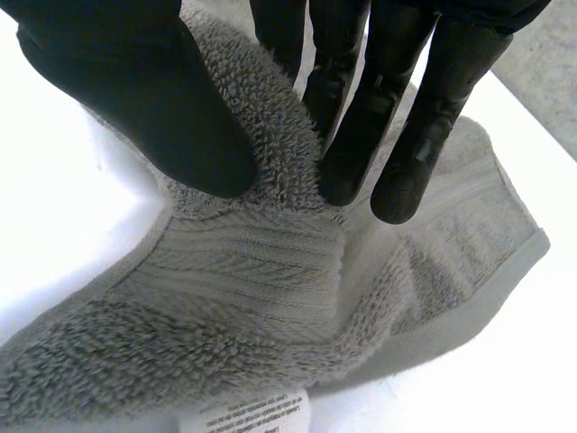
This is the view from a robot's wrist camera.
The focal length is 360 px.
Query: Does the surface at (517,83) appear deeper in the image than the surface at (496,354)?
1. Yes 2. No
Result: 1. Yes
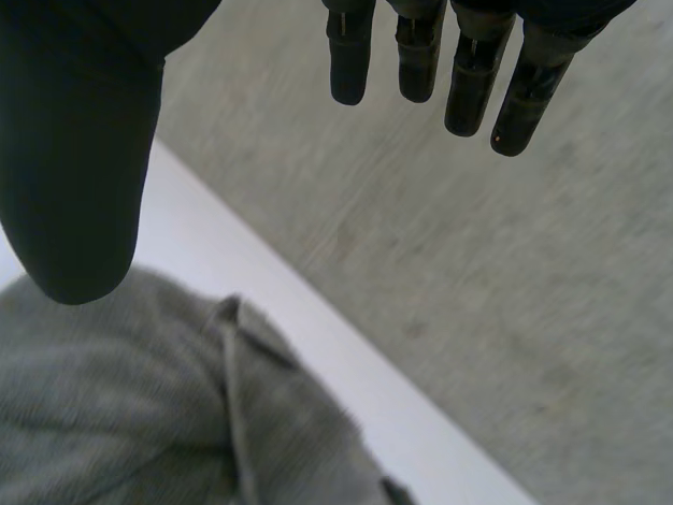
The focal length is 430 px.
Query: Does the surface at (270,37) appear deeper in the image than the surface at (554,315)?
1. No 2. Yes
Result: 2. Yes
